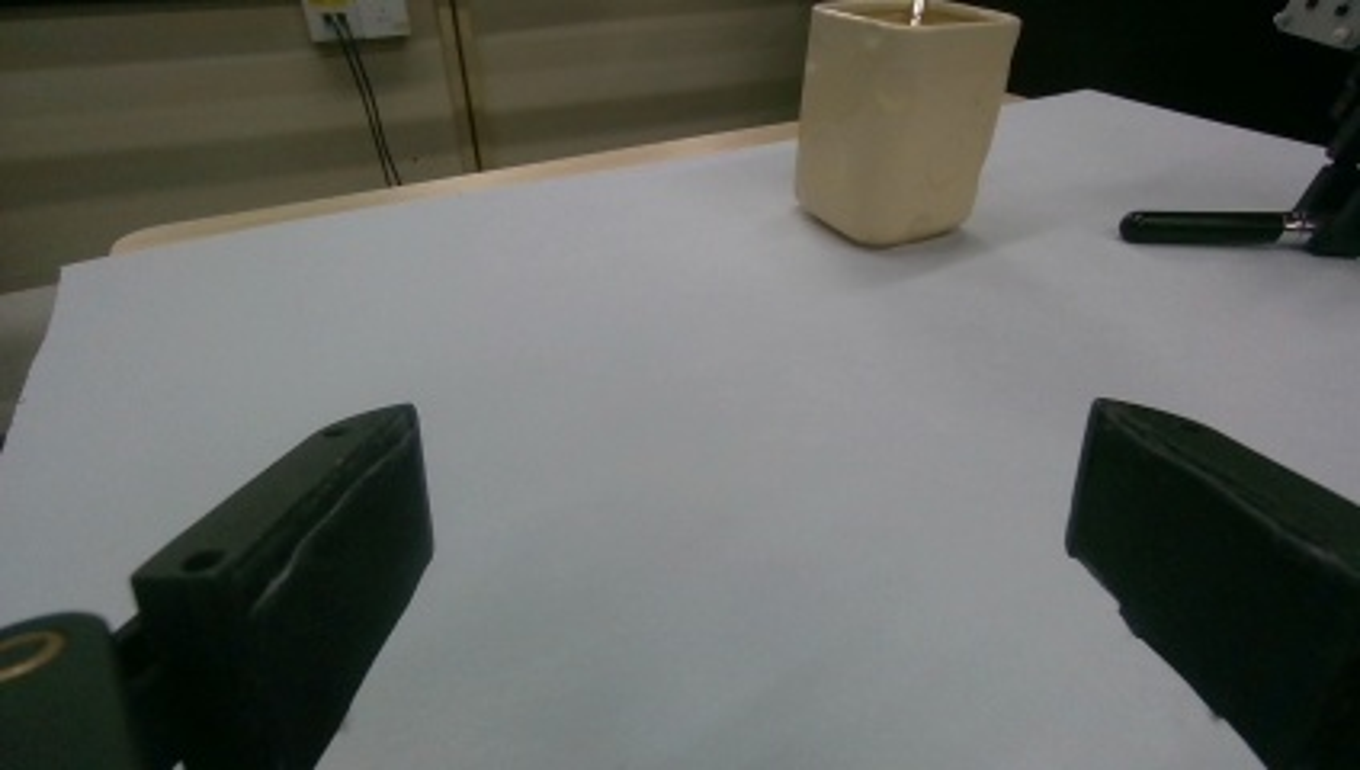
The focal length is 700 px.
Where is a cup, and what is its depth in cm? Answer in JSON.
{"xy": [902, 81], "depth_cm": 31.5}
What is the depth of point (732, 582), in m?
0.199
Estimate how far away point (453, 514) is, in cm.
21.8
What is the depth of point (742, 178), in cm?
45.8
